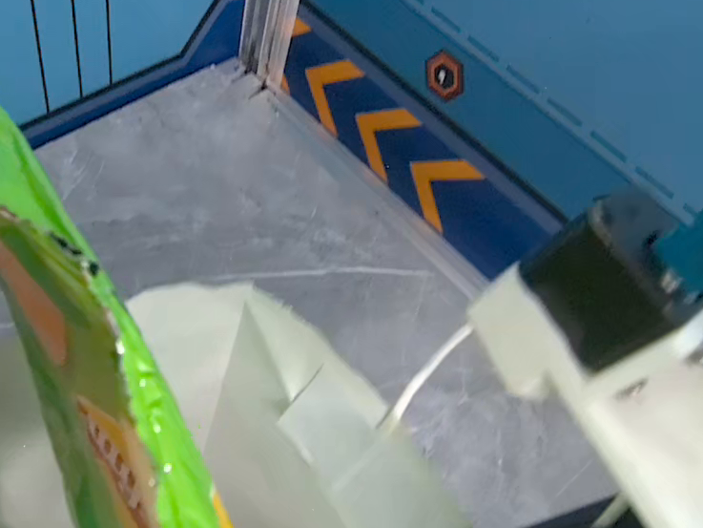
### Is the camera more than 400 mm away from the spot at pixel <501, 338>?
Nope

### what depth is the spot at pixel <465, 41> at
(Unit: mm) Leave out the unit.
608

### How far is the spot at pixel <688, 318> from where the picture was taken in mm? Leave out the unit.
151

### Please report the distance between the lens and the spot at pixel <610, 245>. (Unit: mm) Leave out the unit.
151

### Give the depth of the spot at pixel <278, 127> relative to the camera. (Unit: mm) Leave out the unit.
690

### Along the viewing direction, how far away is the spot at pixel <578, 148> in mm? Leave out the unit.
583

### What is the depth value of the spot at pixel <96, 179> in mm? Leave out the unit.
587

### Judging from the image, how far is the spot at pixel <278, 127> from the spot at pixel <578, 148> in mm? Leave out the unit.
296

